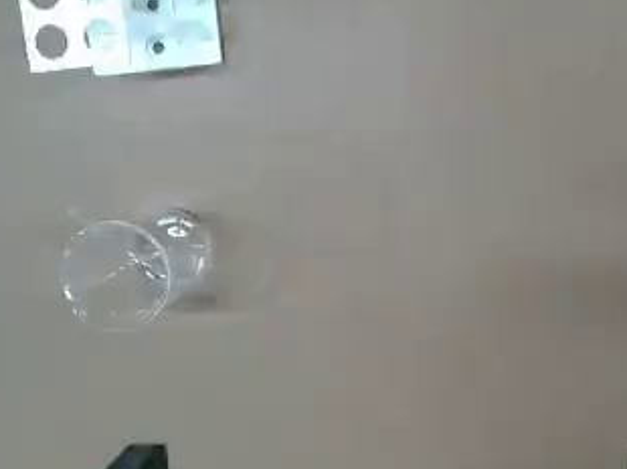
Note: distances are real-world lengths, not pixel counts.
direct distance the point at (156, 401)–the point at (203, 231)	0.15 m.
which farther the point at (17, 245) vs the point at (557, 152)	The point at (17, 245).
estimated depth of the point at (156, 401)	0.68 m.
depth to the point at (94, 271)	0.68 m.
